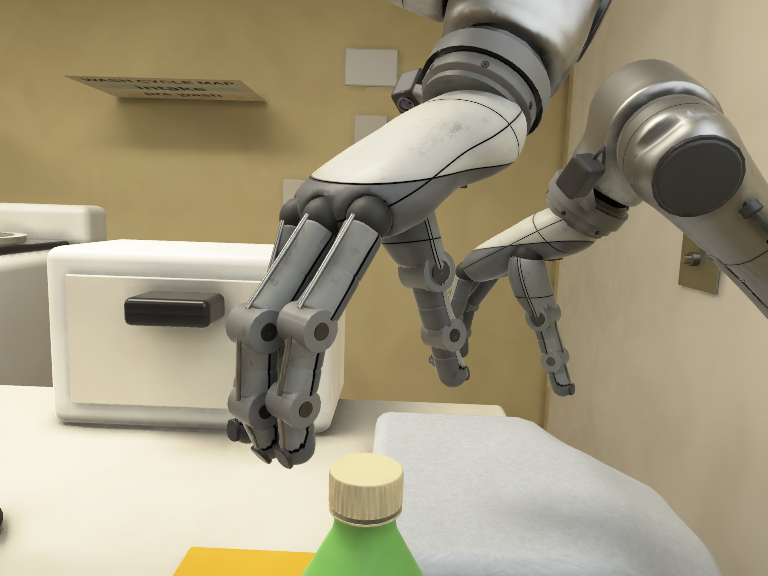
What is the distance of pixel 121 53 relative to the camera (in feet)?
8.85

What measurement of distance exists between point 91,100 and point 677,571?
3.00m

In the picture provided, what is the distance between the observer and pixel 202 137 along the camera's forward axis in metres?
2.74

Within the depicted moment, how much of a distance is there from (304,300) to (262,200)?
266.0cm

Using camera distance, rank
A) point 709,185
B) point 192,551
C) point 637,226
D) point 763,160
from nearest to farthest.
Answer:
1. point 709,185
2. point 192,551
3. point 763,160
4. point 637,226

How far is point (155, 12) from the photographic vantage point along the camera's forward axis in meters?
2.67

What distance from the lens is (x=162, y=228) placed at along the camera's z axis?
2.81 m

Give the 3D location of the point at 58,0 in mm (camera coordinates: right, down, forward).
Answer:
(-1529, -1350, 2673)

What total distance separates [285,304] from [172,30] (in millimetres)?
2904

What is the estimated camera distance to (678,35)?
145.4cm

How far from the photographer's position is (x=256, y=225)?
109.84 inches

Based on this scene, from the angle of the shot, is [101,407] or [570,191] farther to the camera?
[101,407]

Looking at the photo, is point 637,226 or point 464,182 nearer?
point 464,182

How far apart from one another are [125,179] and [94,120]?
1.018 ft

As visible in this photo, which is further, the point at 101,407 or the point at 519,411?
the point at 519,411

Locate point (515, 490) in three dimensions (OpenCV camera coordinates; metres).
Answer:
(0.142, 0.219, 0.615)

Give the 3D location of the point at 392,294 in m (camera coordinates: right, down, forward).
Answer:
(0.042, 0.032, 2.817)

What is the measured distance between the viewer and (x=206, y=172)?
9.061ft

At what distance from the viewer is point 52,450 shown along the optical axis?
2.629ft

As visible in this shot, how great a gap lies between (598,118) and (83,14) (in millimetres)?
2994

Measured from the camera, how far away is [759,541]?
1065mm

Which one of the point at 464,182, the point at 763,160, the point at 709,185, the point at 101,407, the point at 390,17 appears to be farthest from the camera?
the point at 390,17

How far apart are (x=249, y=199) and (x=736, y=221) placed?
2608 millimetres
